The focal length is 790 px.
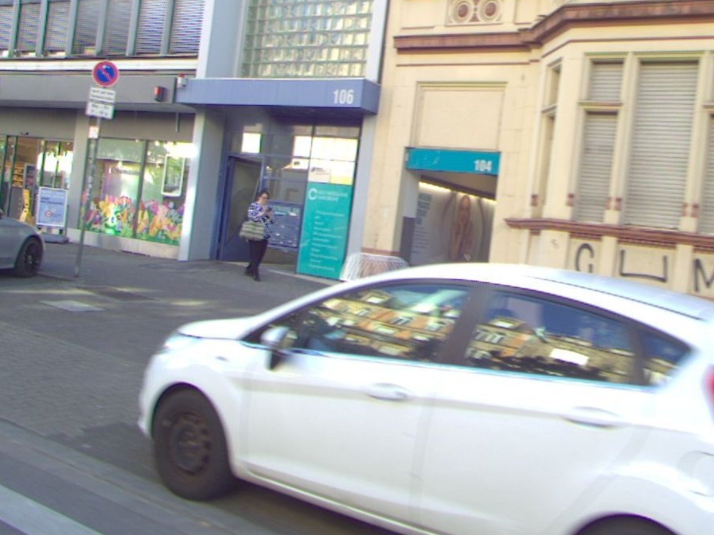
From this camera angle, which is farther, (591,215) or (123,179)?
(123,179)

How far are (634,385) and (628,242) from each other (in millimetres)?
7473

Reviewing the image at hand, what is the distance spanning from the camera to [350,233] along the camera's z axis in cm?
1569

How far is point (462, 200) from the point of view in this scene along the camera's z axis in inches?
649

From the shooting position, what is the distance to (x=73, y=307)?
34.7ft

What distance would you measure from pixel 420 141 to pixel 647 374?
11293mm

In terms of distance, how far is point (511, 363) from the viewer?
369cm

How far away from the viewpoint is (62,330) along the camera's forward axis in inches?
358

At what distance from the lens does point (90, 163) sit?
2128 cm

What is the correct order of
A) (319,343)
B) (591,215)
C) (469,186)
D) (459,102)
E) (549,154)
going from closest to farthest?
(319,343)
(591,215)
(549,154)
(459,102)
(469,186)

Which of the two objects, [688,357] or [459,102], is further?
[459,102]

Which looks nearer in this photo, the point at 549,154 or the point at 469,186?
the point at 549,154

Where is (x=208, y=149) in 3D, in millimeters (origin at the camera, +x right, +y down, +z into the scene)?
(-3197, -2503, 17722)

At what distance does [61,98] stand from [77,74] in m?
1.01

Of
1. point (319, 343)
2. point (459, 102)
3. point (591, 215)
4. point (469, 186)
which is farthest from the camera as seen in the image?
point (469, 186)

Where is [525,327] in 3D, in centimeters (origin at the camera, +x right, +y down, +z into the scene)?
(81, 27, 368)

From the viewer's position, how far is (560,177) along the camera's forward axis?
11123mm

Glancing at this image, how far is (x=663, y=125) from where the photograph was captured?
34.3 feet

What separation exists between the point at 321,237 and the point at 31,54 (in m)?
10.9

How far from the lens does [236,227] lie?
18.6 metres

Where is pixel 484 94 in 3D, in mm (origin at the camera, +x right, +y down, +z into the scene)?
(2218, -2865, 13312)

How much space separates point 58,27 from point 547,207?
15.0m

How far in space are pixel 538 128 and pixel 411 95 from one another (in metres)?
2.86
